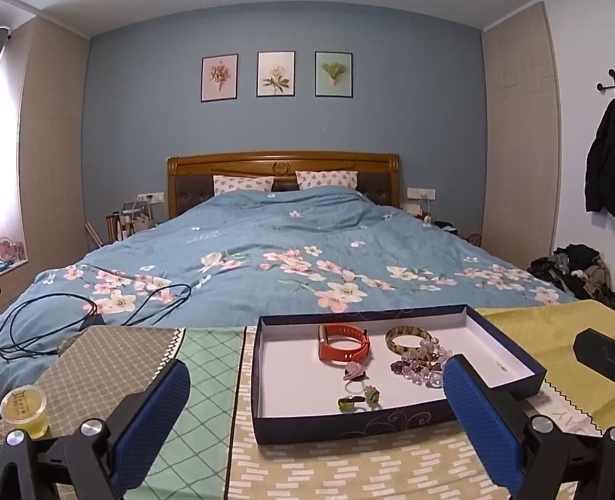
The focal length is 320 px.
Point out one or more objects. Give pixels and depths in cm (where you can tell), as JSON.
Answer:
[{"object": "black cable", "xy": [81, 314]}, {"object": "amber bangle", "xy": [408, 338]}, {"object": "shallow dark blue box", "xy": [354, 427], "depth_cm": 22.5}, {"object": "small jelly cup", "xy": [25, 409]}, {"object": "orange watch band", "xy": [343, 345]}, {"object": "bed", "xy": [313, 247], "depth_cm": 108.0}]

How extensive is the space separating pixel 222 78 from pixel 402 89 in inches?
56.44

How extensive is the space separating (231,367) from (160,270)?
78.3cm

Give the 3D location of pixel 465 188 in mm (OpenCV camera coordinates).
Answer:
(1365, -549, 2473)

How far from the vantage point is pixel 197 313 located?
1.913 ft

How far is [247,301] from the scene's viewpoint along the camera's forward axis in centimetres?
62.4

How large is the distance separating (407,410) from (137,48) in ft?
10.135

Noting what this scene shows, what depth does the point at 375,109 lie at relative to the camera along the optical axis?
230.2cm

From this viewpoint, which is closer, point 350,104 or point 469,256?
point 469,256

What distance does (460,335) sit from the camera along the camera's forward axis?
39.2cm

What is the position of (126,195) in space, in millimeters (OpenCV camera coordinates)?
(-1550, -486, 2368)

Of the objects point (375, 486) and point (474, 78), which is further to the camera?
point (474, 78)

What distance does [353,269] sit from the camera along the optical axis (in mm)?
962

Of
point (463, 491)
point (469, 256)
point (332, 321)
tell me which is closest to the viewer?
point (463, 491)

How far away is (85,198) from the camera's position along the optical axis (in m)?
2.345

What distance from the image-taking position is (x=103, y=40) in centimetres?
200.0

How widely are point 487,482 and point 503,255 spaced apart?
2.543 m

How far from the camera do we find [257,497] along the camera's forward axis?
0.169 meters
